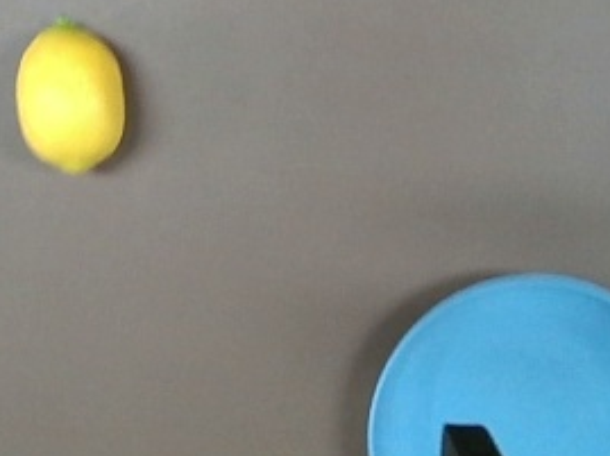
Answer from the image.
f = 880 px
Could you estimate how far the plate at (540, 357) is from the camera, in centimetres? About 54.5 cm
Judging by the image, how wide do you think the lemon is, in centimetres? About 6.2 cm
how long the lemon in real life
Measure in centimetres. About 9.1 cm
Using depth, how far is the lemon at (66, 85) from the plate at (540, 357), in centimetres? About 33.4 cm
